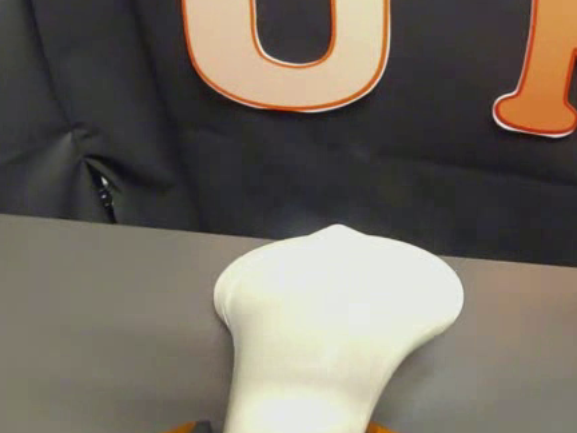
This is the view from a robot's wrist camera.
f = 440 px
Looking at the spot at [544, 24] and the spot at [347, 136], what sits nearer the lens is the spot at [544, 24].
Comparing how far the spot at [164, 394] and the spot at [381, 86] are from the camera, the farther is the spot at [381, 86].
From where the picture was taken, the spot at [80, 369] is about 17.1 centimetres away.
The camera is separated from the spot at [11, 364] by 16.9 centimetres.
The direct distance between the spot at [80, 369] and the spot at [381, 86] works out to 51.8 centimetres.
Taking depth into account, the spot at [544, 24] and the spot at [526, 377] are 51.2 centimetres apart.
